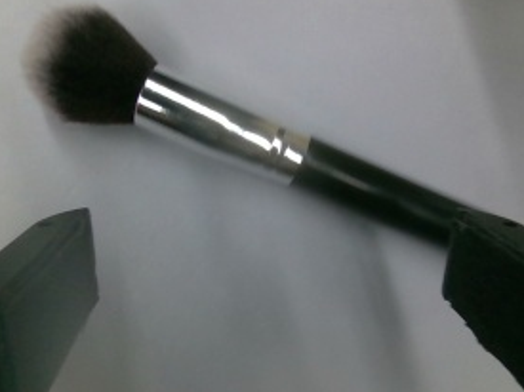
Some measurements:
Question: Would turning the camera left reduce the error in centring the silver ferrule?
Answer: yes

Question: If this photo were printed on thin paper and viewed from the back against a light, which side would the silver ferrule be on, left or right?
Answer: right

